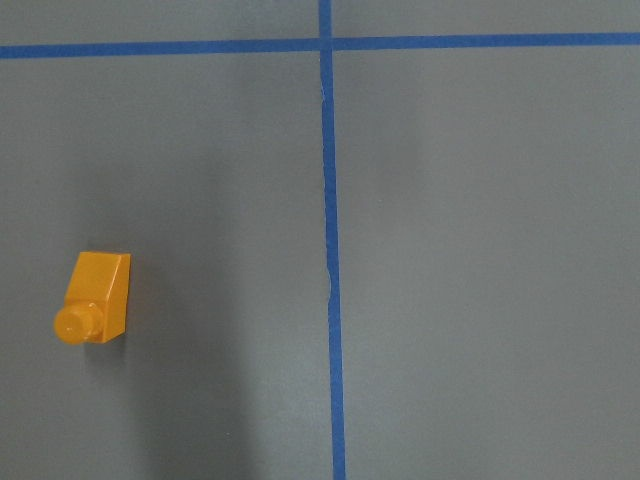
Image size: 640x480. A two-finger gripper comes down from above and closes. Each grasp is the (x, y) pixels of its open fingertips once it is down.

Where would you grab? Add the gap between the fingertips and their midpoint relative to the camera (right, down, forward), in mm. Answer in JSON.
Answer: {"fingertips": [[57, 292], [130, 297]], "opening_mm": 53, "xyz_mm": [-168, 42, 341]}

